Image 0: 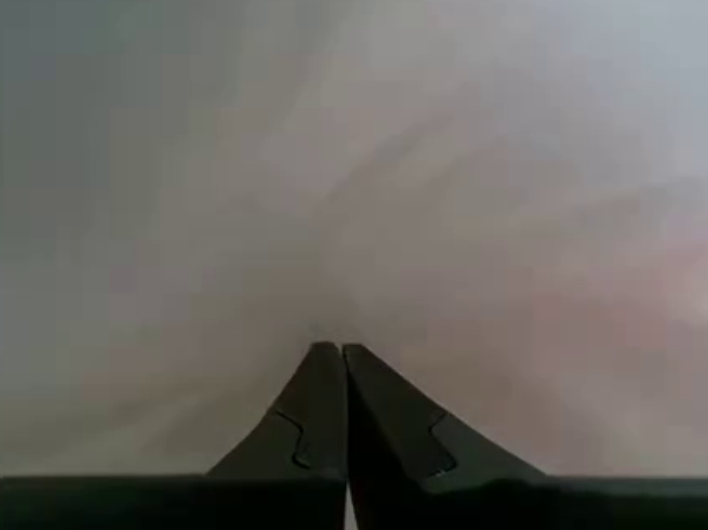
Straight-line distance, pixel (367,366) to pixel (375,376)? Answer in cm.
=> ~0.5 centimeters
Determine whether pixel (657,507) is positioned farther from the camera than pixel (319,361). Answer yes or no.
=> no
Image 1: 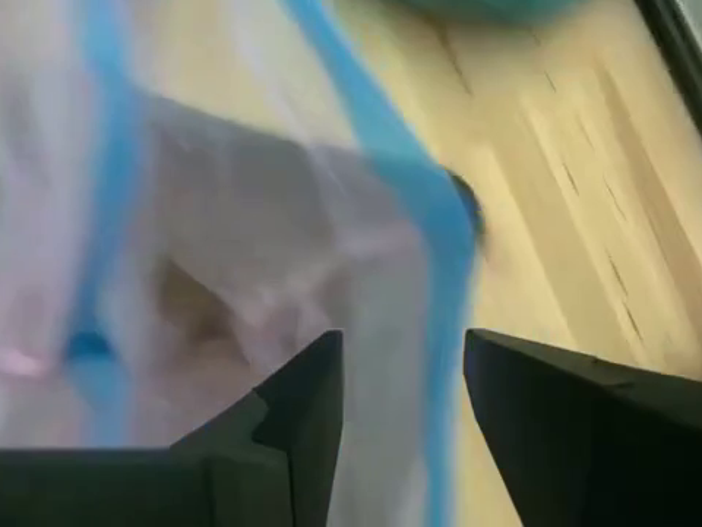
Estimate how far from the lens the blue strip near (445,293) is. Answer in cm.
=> ~40.6 centimeters
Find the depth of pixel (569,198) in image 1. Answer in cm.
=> ~41.9 centimeters
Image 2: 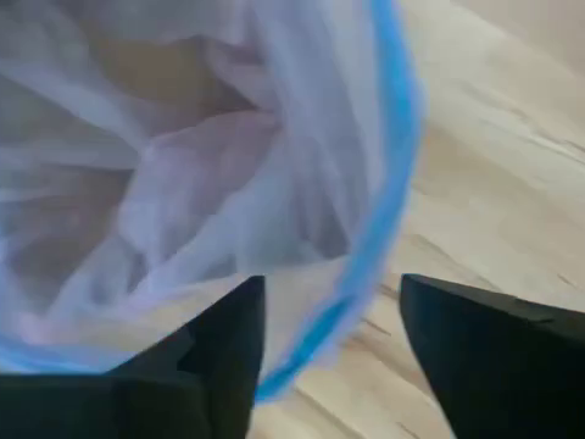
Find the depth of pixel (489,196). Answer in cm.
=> ~34.6 centimeters
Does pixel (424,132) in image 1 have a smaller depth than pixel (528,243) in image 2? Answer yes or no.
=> no
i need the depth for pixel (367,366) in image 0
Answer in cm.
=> ~9.3 centimeters
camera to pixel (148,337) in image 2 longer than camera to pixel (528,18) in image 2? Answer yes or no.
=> yes
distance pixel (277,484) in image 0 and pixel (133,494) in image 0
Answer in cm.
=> ~0.9 centimeters
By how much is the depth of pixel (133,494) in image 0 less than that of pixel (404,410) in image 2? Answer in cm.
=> 38.3 centimeters
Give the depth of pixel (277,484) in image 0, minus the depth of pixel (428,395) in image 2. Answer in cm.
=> -37.1 centimeters
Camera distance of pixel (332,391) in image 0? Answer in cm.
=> ~8.2 centimeters
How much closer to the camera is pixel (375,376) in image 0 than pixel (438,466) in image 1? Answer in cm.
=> 29.8 centimeters
